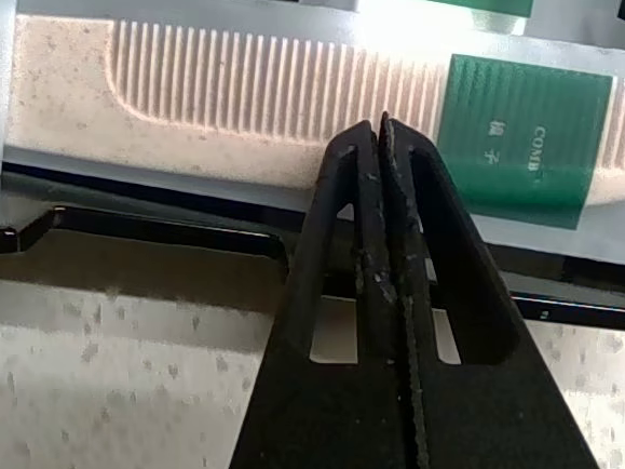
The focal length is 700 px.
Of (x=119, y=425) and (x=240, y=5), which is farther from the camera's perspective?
(x=119, y=425)

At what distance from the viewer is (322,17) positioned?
0.130 metres

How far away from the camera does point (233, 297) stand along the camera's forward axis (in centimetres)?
17.6

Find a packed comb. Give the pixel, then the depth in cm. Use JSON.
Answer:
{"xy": [276, 92], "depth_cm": 13.3}

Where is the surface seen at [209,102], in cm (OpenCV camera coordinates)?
(-2.0, -2.6, 13.4)

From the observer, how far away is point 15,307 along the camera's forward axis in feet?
0.573

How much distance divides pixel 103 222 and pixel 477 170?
70 millimetres

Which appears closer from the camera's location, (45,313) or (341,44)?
(341,44)

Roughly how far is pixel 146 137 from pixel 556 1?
93mm

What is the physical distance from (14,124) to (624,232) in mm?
120

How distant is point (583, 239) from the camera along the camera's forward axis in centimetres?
13.5

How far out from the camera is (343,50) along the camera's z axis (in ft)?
0.427

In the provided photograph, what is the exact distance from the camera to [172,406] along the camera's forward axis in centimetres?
18.5

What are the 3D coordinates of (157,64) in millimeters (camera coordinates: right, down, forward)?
(-30, -32, 131)

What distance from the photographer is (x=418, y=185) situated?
120 mm

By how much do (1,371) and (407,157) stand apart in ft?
0.397

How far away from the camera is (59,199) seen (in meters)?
0.131
